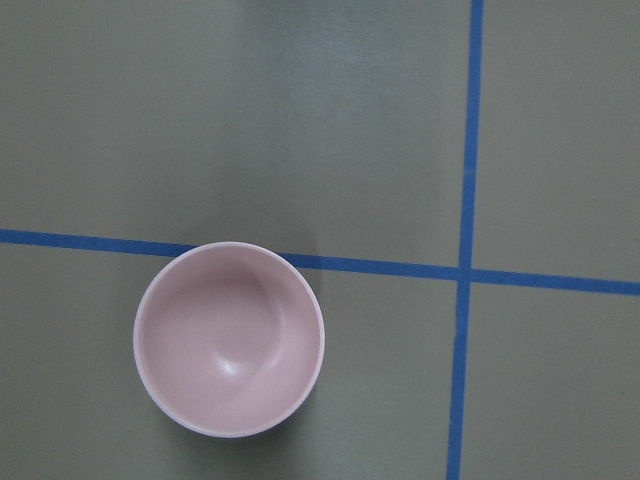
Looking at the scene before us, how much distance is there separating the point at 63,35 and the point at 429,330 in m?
0.37

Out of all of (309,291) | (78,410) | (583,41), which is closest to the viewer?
(309,291)

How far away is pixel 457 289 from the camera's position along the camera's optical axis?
1.168 feet

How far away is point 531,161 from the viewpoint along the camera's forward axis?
0.36 metres

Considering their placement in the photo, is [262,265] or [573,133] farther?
[573,133]

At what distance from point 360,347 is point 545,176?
0.20 m

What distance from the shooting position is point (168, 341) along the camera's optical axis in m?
0.32

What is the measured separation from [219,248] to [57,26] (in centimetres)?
23.0

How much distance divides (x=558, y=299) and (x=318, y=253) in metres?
0.19

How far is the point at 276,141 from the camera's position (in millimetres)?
360

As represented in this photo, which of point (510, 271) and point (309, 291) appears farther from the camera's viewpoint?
point (510, 271)

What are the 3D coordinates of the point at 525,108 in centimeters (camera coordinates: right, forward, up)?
(16.3, 36.6, 10.3)

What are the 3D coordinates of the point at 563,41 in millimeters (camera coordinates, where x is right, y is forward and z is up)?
(196, 370, 158)

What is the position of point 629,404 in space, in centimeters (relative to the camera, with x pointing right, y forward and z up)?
(23.8, 35.2, -12.8)

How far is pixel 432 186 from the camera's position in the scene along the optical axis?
0.36 meters

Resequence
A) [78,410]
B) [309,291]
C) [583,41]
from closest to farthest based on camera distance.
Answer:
[309,291], [78,410], [583,41]

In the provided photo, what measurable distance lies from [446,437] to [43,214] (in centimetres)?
35.1

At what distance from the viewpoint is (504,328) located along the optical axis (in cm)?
35.5

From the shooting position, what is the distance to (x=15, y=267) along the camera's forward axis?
350 millimetres

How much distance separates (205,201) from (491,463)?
295 mm

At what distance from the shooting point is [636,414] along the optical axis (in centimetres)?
35.2

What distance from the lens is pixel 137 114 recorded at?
1.176 ft

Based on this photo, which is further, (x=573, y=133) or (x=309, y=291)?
(x=573, y=133)
